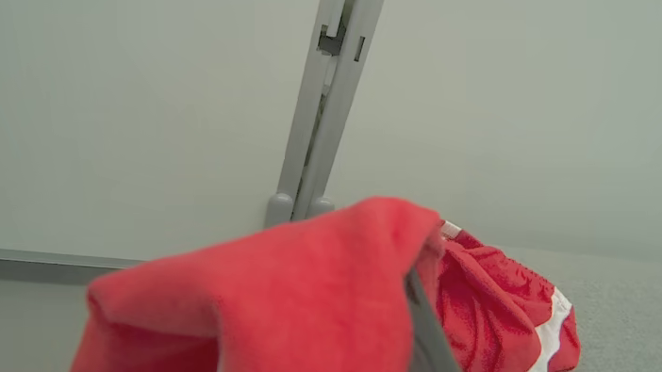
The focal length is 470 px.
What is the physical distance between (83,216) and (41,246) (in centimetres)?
9.3

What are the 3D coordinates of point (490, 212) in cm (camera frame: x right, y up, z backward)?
(29.0, -4.7, -82.6)

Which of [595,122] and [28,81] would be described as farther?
[595,122]

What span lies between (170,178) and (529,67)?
57.3cm

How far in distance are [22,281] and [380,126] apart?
65.7 centimetres

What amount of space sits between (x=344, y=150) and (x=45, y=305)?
55.0 cm

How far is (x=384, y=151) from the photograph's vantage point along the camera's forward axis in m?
0.74

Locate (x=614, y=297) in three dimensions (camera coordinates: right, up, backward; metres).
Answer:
(0.287, -0.111, -0.445)

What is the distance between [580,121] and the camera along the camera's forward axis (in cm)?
76.5

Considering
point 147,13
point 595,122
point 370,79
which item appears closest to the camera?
point 147,13

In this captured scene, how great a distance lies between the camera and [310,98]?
693 millimetres

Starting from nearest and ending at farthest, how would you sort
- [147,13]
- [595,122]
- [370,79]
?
1. [147,13]
2. [370,79]
3. [595,122]

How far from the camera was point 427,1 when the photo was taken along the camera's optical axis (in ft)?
2.14

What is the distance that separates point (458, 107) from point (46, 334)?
28.55 inches

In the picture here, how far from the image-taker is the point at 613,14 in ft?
2.27

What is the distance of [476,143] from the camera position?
0.76m

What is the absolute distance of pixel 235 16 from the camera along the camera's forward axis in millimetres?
630

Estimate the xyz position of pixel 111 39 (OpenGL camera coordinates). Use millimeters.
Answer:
(-281, 189, -621)

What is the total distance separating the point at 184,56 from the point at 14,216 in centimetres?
36.4

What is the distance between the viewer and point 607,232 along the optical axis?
885 millimetres

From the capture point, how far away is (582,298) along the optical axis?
1.419ft

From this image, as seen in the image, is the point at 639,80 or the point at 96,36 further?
the point at 639,80

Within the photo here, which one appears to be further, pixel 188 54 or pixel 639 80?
pixel 639 80
